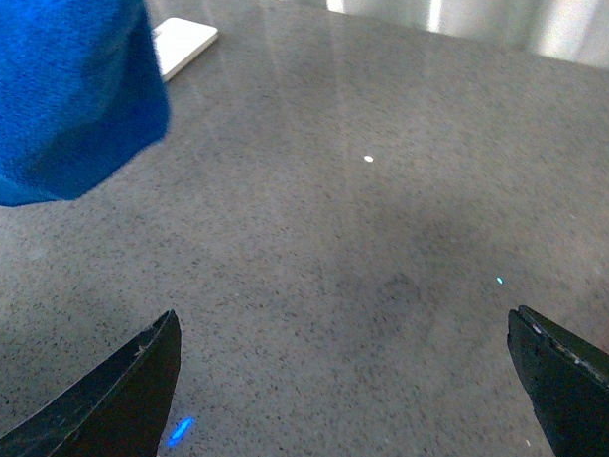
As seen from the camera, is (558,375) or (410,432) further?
(410,432)

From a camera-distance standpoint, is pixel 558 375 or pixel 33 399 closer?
pixel 558 375

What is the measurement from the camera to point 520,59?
48.0 cm

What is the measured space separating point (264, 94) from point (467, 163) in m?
0.267

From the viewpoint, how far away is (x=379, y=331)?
1.008ft

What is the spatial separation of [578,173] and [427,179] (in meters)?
0.137

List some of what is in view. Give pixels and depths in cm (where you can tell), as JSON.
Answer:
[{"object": "towel", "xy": [64, 98]}, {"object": "white tray", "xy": [183, 44], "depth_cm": 59.4}, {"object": "bare desktop", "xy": [383, 236], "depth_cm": 35.7}]

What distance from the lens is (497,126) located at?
1.371 ft

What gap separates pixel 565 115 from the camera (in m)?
0.413

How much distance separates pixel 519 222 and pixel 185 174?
0.340m

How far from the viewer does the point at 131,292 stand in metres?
0.362

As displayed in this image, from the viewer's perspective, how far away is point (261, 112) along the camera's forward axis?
0.489 meters

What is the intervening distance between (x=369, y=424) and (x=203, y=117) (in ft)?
1.308

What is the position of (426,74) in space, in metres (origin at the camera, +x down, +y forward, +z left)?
(-0.190, 0.486, -0.151)

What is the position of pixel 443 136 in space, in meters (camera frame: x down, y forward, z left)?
(-0.098, 0.420, -0.148)

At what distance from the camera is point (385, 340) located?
0.994ft

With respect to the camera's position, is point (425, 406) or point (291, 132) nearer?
point (425, 406)

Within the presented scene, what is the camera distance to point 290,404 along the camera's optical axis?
28.6 cm
